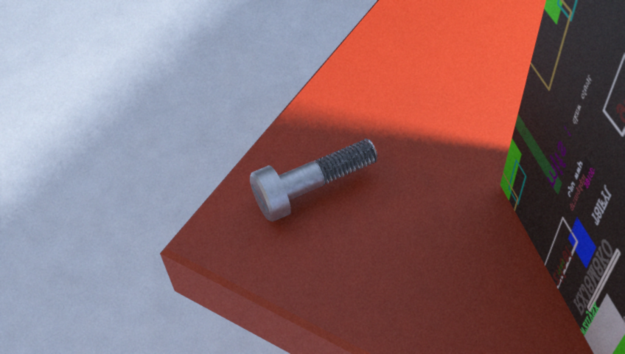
Please tell me the depth of the bolt at (306,178) as seen from the camera. I need it in centimetres.
Approximately 24.5 centimetres.
For the point at (414,318) and the point at (576,28), whose distance to the camera is larger?
The point at (414,318).
For this image, determine the depth of the point at (528,37). I need it in centimetres.
Approximately 30.8 centimetres.
In this picture, how far from the camera is the point at (553,23) in centimetres?
Approximately 19.1 centimetres.
Depth estimate for the point at (578,324), please. I need it in centimetres.
Approximately 21.6 centimetres.
What's the as-the-crow-flies distance from the bolt at (306,178) to the point at (553,23) in centimetres?
Approximately 9.7 centimetres.
Depth estimate for the point at (315,214), please. I need it in centimetres.
Approximately 25.1 centimetres.
